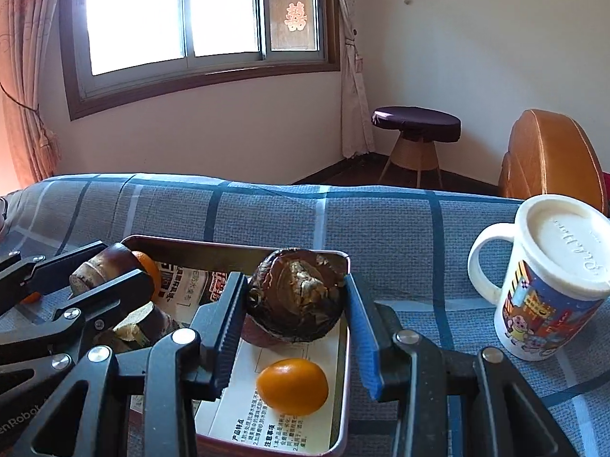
Operator: How far should the jaws open to grab the brown fruit @ (x=294, y=299)? No need to be exact. Reply in plain English.
Robot: The physical width of the brown fruit @ (x=294, y=299) comes out to 4 cm.
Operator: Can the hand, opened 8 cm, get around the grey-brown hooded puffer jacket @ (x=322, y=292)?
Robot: I can't spot any grey-brown hooded puffer jacket.
